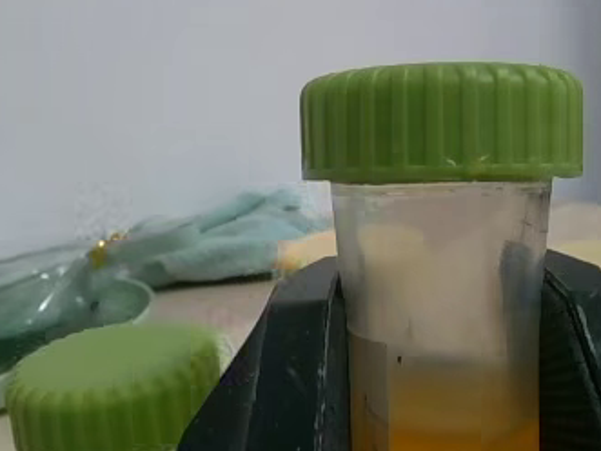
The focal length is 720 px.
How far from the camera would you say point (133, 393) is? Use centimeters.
12 cm.

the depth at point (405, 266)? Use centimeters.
About 8 cm from the camera.

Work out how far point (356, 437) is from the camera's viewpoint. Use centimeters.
The depth is 9 cm.

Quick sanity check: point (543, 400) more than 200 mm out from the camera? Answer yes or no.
no

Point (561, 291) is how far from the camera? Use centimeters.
Around 8 cm.

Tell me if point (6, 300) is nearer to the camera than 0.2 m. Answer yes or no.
no

